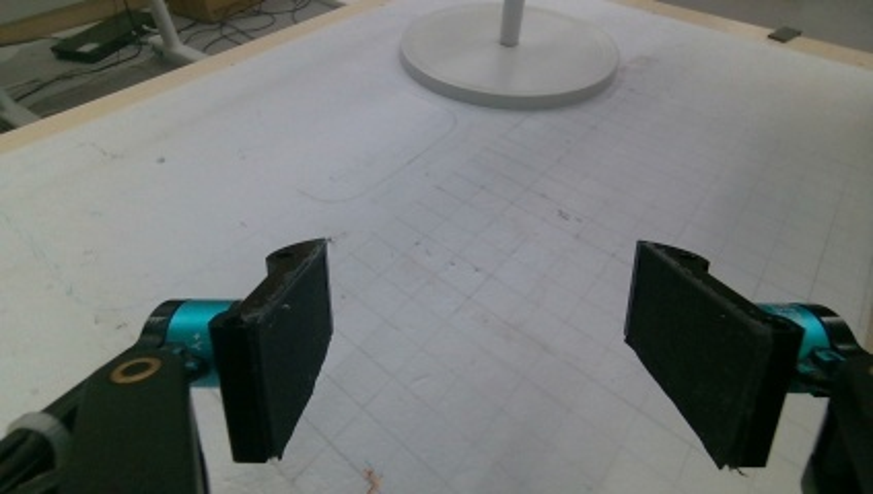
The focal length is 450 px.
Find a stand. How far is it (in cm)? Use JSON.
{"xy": [509, 62], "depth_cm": 40.3}
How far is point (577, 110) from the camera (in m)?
0.371
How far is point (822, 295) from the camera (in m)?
0.244
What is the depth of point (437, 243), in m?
0.266
